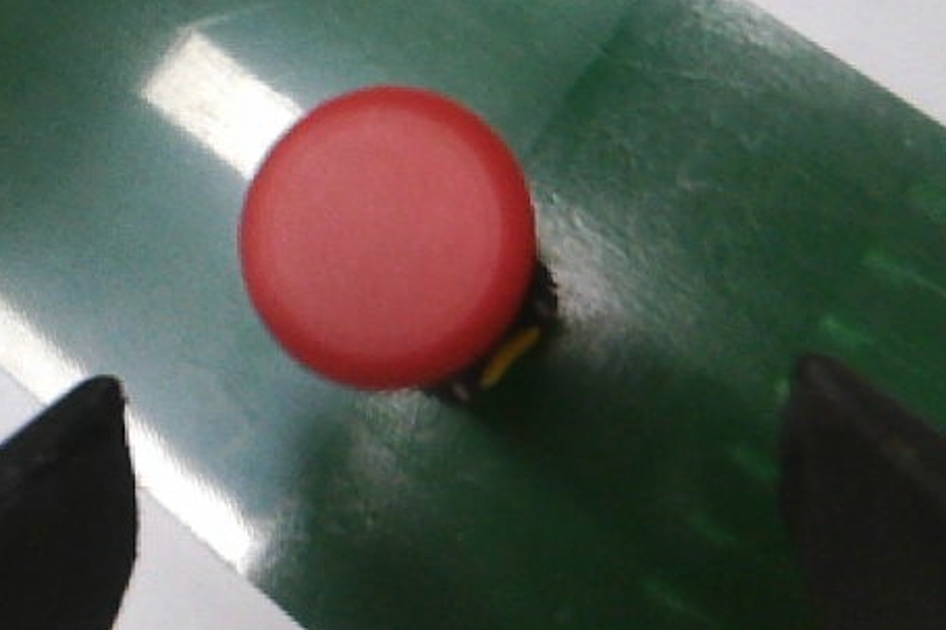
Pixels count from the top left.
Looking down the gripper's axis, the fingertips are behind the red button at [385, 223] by 0.3in.
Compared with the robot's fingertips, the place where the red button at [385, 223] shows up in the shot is higher.
